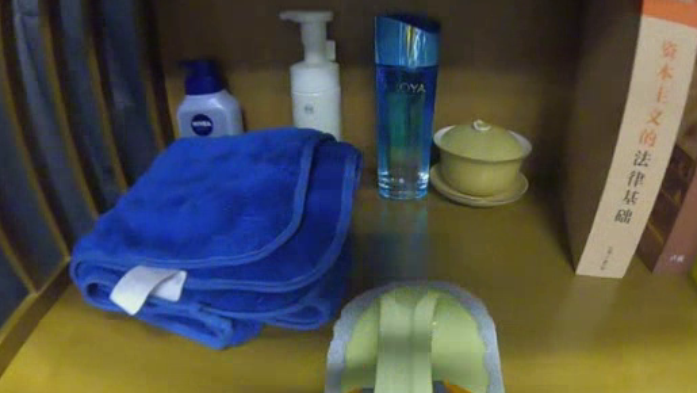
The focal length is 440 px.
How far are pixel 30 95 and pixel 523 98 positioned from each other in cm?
47.4

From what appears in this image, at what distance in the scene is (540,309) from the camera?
0.961 feet

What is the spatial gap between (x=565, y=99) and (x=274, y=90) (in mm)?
321

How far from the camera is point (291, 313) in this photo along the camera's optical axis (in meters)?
0.283

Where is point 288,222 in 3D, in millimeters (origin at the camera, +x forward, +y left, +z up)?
(292, 40, -20)

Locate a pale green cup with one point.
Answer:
[412,350]

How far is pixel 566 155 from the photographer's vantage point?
0.432 m

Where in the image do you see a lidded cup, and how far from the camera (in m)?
(482, 157), 0.389 m

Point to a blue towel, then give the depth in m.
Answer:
[222, 235], 0.288 m

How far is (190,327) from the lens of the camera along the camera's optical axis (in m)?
0.281

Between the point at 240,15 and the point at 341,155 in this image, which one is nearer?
the point at 341,155

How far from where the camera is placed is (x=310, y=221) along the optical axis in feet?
0.990

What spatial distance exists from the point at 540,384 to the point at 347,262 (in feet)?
0.536

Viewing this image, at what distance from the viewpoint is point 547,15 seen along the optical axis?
38.7cm

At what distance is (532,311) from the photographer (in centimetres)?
29.2

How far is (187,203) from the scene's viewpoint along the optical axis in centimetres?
30.8

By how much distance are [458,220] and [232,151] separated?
219 mm

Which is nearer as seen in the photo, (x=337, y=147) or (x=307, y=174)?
(x=307, y=174)

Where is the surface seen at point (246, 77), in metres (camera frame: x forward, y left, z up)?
(0.476, 0.116, 0.153)
